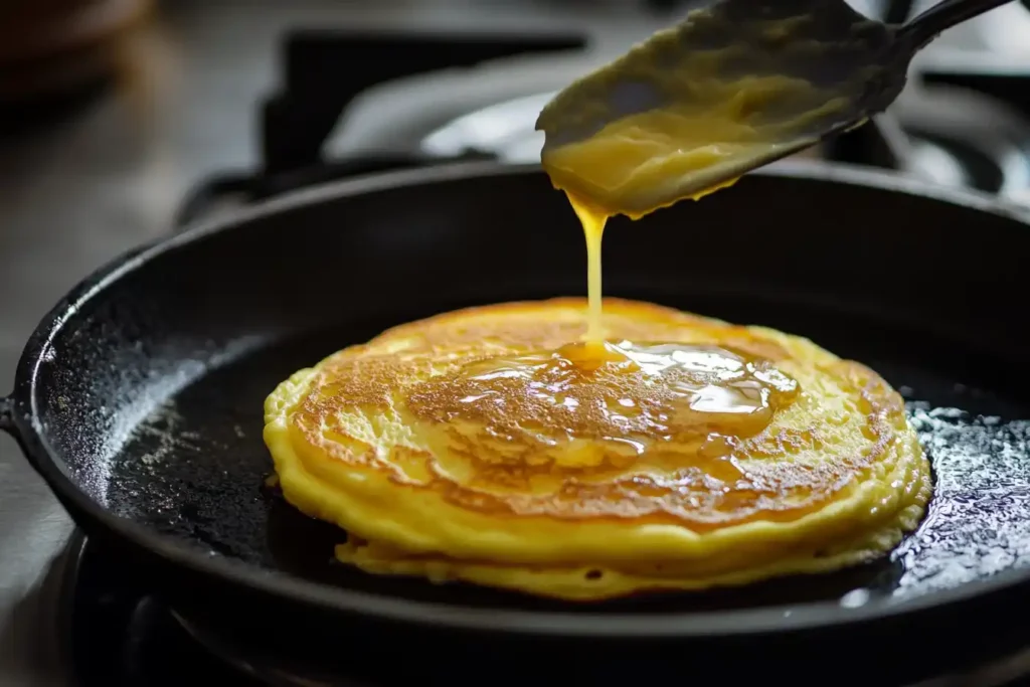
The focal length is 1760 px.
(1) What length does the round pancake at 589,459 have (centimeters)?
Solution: ~14.0 cm
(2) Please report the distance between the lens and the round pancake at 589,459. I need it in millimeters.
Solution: ~369 mm
